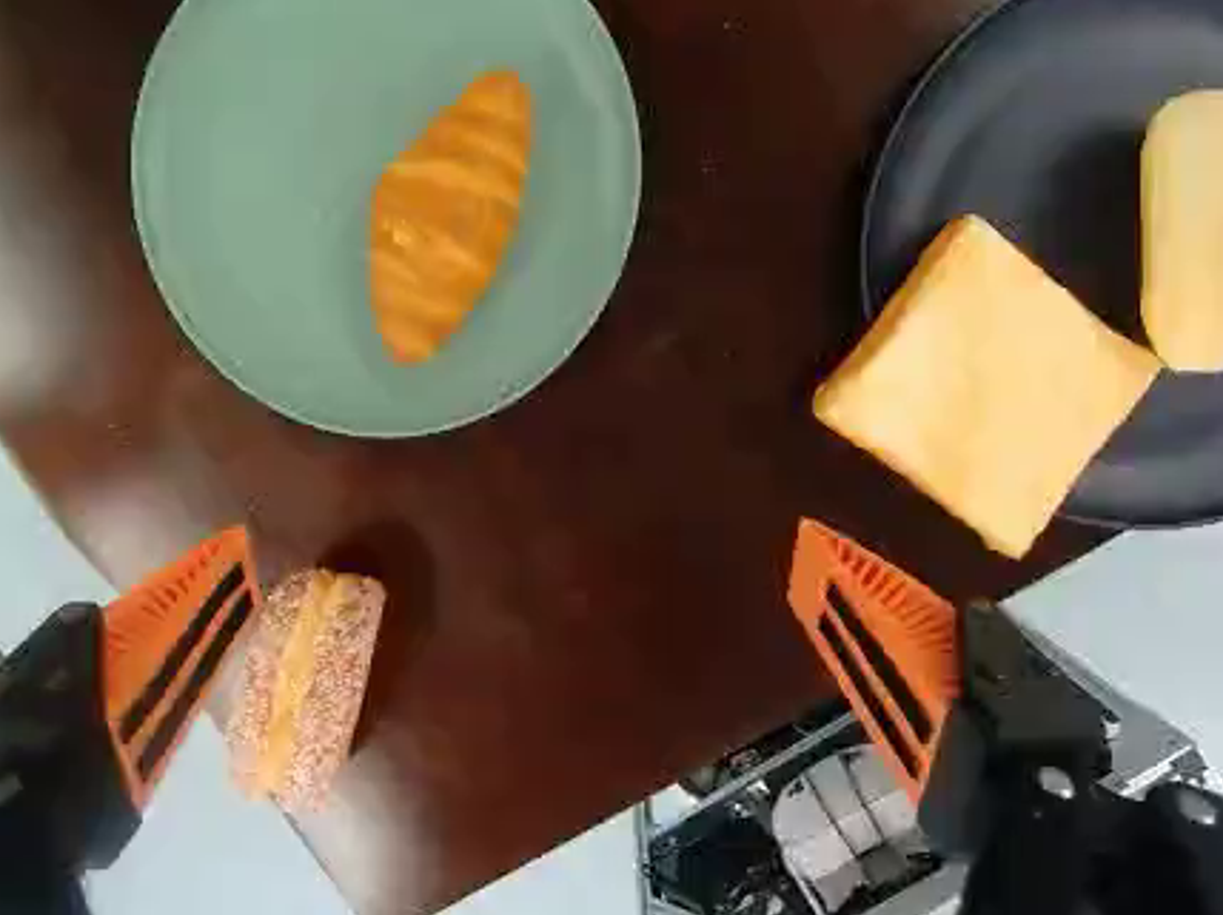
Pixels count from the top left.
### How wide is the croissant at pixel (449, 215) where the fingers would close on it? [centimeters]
6.5 cm.

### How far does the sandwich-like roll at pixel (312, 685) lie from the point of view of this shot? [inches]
12.9 in.

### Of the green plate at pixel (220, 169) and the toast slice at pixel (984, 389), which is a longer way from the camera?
The green plate.

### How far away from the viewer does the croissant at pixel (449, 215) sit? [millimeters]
301 mm.

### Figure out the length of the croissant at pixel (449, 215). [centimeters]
12.7 cm.

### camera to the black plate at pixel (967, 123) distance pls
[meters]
0.303 m.

